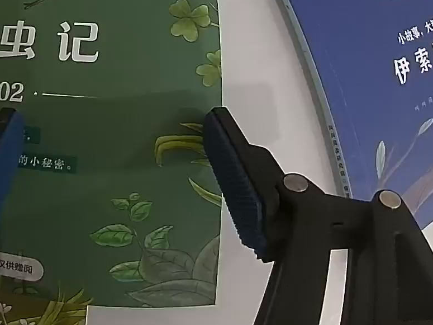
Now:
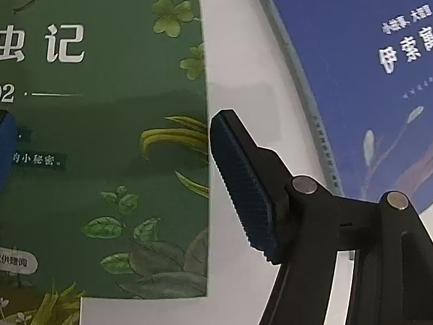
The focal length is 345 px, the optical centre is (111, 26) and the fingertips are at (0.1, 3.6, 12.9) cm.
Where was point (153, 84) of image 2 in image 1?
[168, 89]
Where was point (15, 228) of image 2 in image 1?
[21, 233]
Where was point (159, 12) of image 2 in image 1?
[177, 15]
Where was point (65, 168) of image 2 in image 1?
[75, 171]
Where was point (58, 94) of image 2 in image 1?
[71, 95]
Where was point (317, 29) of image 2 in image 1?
[335, 37]
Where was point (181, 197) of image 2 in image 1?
[194, 205]
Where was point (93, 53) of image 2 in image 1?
[107, 53]
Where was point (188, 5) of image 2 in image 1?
[206, 10]
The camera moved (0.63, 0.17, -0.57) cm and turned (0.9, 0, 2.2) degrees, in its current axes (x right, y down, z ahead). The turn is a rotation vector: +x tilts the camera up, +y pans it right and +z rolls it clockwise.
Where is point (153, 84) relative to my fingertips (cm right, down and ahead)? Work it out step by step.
Match in image 1: (168, 89)
Lens distortion: small
Corrected for the turn = (168, 89) rotated by (-0.9, 0, -2.2) degrees = (171, 92)
Parallax in x = 171 - 153 = 18 px
Pixels from centre = 171 - 111 = 60 px
Depth = (focal length · move right - pixels from centre · move ahead) / parallax = (345 · 0.63 - 60 · (-0.57)) / 18 = (217.35 - (-34.2)) / 18 = 251.55 / 18 = 14.0 cm
Right of the camera = (x - centre x) · depth / focal length = (153 - 111) · 14.0 / 345 = 1.7 cm
Down from the camera = (y - centre y) · depth / focal length = (84 - 26) · 14.0 / 345 = 2.4 cm
Offset = (right, down, depth) - fingertips = (1.7, 2.4, 14.0) - (0.1, 3.6, 12.9) = (1.6, -1.2, 1.1) cm
Would closing now pinch that exact spot? maybe
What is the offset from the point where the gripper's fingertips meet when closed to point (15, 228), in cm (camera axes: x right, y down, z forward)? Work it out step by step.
Match in image 1: (21, 233)
Lens distortion: large, but it mostly cancels out here
Corrected for the turn = (21, 233) rotated by (-0.9, 0, -2.2) degrees = (28, 244)
Parallax in y = 244 - 228 = 16 px
Pixels from centre = 244 - 26 = 218 px
Depth = (focal length · move down - pixels from centre · move ahead) / parallax = (345 · 0.17 - 218 · (-0.57)) / 16 = (58.65 - (-124.26)) / 16 = 182.91 / 16 = 11.4 cm
Right of the camera ≈ -3.7 cm
Down from the camera ≈ 7.8 cm
Offset = (right, down, depth) - fingertips = (-3.7, 7.8, 11.4) - (0.1, 3.6, 12.9) = (-3.8, 4.2, -1.5) cm
Would closing now pinch that exact spot? no
